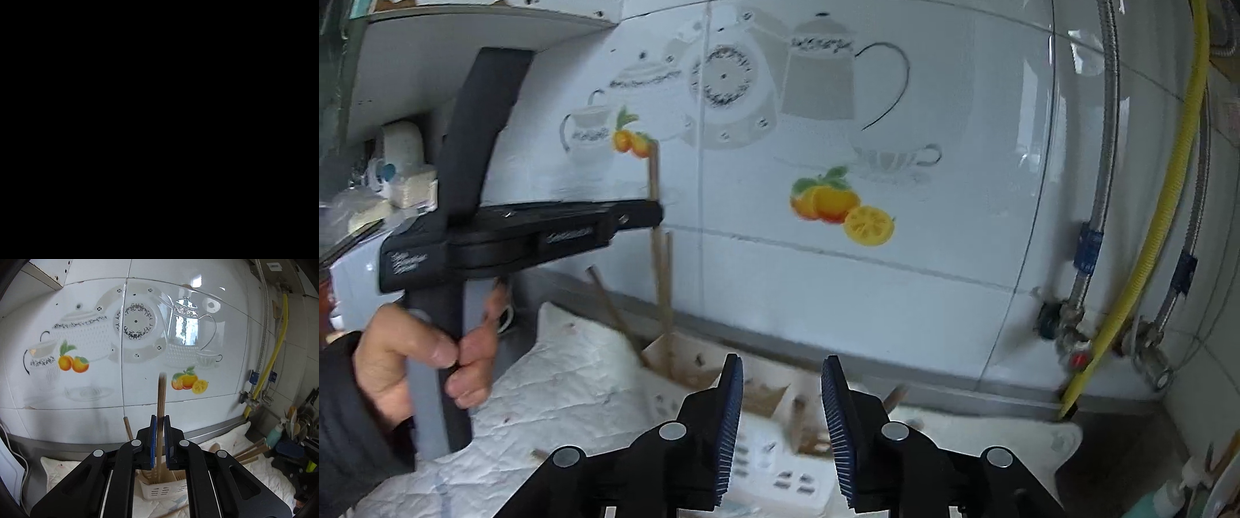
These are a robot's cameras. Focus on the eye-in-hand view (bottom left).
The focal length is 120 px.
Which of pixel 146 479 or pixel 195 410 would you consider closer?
pixel 146 479

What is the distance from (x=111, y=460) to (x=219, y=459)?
0.070 metres

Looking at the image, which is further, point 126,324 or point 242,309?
point 242,309

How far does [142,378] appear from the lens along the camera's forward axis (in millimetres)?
231

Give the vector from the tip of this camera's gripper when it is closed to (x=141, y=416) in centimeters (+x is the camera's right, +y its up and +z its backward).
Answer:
(-4.1, -2.8, -13.6)

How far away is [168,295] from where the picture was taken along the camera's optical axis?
18.0 cm

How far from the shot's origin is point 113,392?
224mm

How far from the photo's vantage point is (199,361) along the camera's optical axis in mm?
256

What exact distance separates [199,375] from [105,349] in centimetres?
20.5

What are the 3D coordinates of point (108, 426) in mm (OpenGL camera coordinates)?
(-118, -87, -250)

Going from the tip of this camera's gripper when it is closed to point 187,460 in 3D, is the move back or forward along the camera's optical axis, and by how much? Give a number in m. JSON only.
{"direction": "back", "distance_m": 0.065}

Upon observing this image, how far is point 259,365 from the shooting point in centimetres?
28.2

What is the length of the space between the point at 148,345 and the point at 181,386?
0.114 metres

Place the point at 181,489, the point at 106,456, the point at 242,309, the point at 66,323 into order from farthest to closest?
1. the point at 242,309
2. the point at 181,489
3. the point at 66,323
4. the point at 106,456

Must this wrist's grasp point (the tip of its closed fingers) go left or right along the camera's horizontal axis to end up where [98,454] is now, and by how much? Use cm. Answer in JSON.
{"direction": "left", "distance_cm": 4.0}

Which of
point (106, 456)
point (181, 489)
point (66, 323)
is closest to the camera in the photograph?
point (106, 456)

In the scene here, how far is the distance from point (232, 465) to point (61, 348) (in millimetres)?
268

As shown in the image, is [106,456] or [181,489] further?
[181,489]

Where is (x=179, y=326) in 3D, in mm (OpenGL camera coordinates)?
(36, 116, -212)

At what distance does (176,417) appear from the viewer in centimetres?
29.9

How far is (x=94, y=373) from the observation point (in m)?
0.198

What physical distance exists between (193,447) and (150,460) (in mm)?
29

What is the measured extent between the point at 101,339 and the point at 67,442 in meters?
0.272

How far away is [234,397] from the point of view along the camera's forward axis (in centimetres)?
34.8

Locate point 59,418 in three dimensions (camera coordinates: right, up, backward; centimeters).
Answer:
(-23.1, -7.1, -20.3)

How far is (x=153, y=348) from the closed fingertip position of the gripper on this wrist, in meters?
0.136

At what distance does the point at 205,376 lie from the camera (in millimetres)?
276
